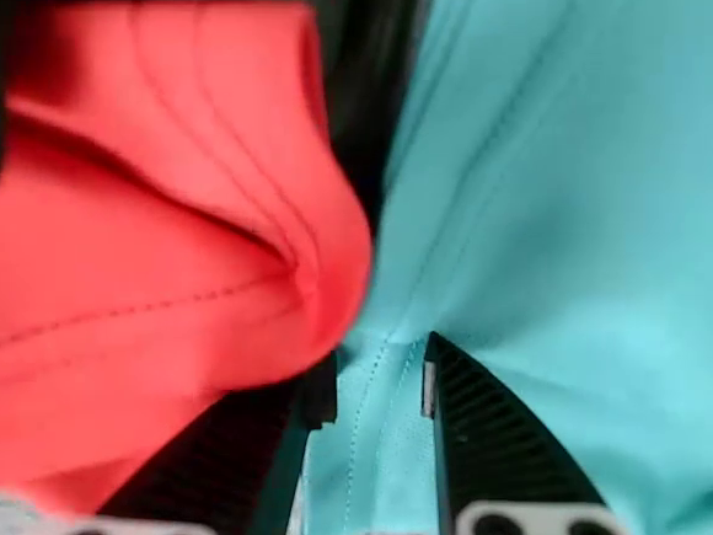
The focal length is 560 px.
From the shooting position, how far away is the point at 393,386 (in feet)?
0.430

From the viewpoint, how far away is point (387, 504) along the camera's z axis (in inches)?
6.03

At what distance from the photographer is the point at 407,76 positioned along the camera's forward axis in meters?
0.092

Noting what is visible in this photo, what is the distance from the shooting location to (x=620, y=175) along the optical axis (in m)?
0.106

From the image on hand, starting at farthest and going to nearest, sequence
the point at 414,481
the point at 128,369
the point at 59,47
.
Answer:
the point at 414,481 > the point at 128,369 > the point at 59,47

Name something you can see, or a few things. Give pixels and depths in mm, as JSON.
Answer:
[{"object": "red shirt", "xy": [138, 223], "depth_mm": 77}, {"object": "teal hem", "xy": [381, 357], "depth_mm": 125}]

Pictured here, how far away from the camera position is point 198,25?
0.066m

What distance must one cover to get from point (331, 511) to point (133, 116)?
0.117 m

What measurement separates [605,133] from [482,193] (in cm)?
2.4

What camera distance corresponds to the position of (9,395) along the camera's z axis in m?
0.084

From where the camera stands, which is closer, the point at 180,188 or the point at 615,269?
the point at 180,188

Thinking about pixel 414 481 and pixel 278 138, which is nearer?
pixel 278 138

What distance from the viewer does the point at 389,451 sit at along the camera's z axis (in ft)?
0.470

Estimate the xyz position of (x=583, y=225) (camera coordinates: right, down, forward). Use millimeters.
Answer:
(45, -8, 111)

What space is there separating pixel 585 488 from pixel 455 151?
0.191 feet

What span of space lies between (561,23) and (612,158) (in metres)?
0.028

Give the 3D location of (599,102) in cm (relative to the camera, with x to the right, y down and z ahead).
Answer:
(4.2, -2.9, 9.8)

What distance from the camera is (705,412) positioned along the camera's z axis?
0.136 m
